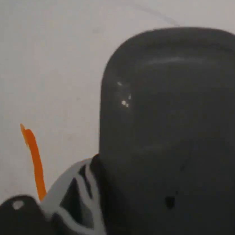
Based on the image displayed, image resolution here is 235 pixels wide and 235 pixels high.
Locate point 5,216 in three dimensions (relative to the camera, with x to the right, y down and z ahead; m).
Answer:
(-0.032, 0.027, 0.082)

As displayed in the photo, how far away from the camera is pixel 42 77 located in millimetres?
121

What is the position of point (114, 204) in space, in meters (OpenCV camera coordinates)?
(-0.002, 0.032, 0.106)

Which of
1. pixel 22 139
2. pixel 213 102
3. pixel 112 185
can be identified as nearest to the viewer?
pixel 213 102

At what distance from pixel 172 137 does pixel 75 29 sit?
0.06m

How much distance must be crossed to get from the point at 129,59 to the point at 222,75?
33 mm

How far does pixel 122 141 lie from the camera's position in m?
0.10

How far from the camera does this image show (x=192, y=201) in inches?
3.73

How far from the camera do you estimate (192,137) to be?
8.9cm

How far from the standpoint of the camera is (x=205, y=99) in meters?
0.09

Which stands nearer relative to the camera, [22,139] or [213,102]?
[213,102]

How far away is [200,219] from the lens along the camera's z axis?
9.5 cm

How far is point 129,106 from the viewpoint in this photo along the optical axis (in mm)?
99

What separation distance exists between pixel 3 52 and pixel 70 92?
0.04 m

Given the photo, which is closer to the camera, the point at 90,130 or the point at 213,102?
the point at 213,102

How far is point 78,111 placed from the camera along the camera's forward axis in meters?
0.12
